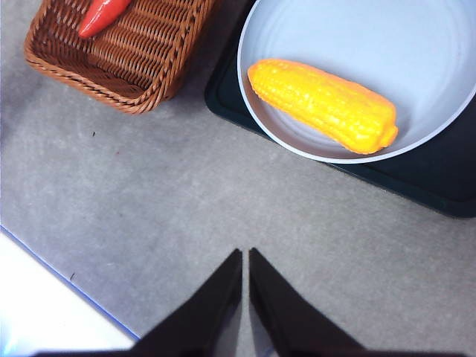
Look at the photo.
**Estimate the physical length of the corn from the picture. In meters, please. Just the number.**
0.135

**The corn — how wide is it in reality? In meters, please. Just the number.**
0.046

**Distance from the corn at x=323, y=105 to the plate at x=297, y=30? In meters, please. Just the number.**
0.105

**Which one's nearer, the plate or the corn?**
corn

